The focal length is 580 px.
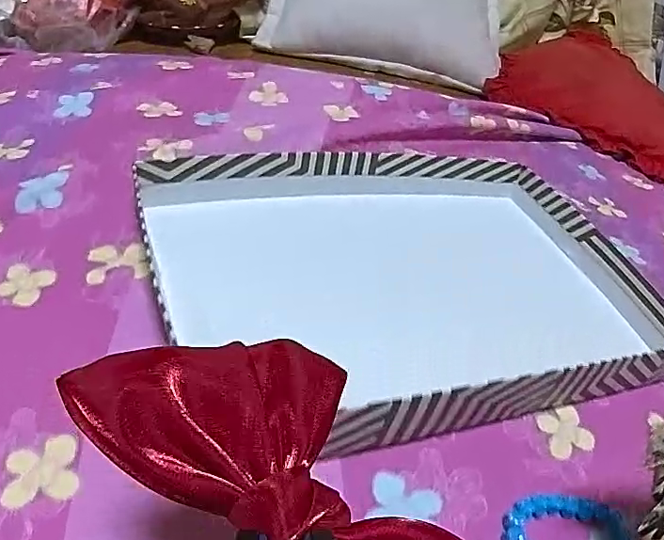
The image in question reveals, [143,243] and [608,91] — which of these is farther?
[608,91]

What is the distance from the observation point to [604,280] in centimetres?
41.0

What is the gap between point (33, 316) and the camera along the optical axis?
28.2 centimetres

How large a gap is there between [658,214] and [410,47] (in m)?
0.473

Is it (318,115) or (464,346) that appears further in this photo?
(318,115)

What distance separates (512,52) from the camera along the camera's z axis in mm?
1004

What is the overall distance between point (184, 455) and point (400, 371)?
0.189 metres

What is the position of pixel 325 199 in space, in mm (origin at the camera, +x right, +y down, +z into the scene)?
(-4, -52, 426)

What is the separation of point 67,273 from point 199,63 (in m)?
0.442

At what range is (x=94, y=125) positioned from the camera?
48.5 cm

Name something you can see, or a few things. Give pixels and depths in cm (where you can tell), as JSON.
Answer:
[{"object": "blue bead bracelet", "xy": [564, 538]}, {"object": "striped tray", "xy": [569, 218], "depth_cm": 44.0}, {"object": "shiny red bow", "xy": [212, 416], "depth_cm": 12.8}]

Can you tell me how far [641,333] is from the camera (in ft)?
1.246

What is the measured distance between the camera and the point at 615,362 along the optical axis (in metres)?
0.291

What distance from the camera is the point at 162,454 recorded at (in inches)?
4.85

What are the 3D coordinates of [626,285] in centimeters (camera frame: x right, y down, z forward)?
(21.8, 0.2, 39.1)

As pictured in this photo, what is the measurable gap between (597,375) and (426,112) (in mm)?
392

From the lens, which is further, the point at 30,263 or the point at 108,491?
the point at 30,263

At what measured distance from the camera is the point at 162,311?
0.299m
